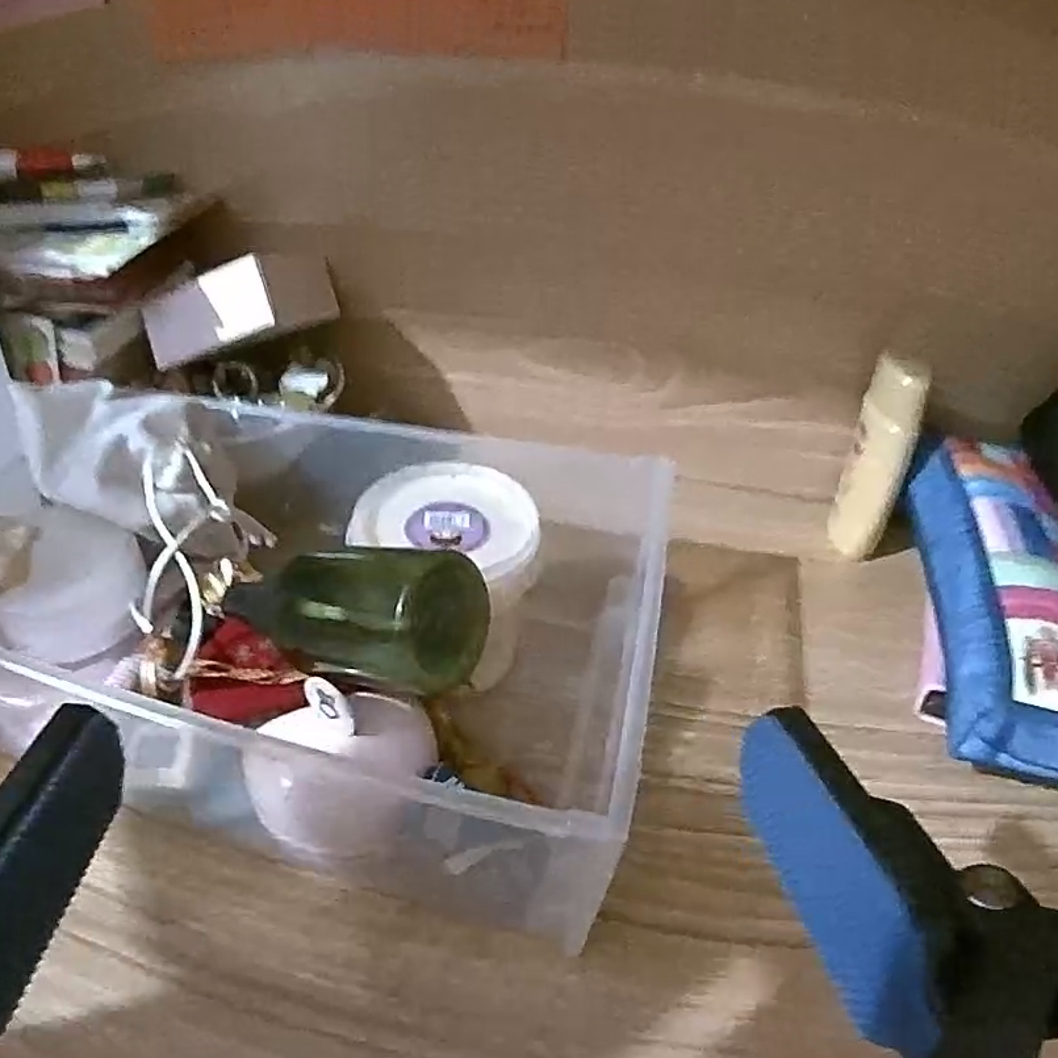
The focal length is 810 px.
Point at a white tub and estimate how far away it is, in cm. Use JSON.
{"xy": [440, 527], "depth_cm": 27.9}
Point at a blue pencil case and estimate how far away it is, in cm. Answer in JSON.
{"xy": [1031, 638], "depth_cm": 22.7}
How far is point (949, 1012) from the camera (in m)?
0.051
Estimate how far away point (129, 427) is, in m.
0.282
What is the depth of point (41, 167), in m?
0.376
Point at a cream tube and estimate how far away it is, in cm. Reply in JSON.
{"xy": [874, 467], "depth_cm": 33.2}
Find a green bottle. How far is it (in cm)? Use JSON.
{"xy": [401, 613], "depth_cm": 21.0}
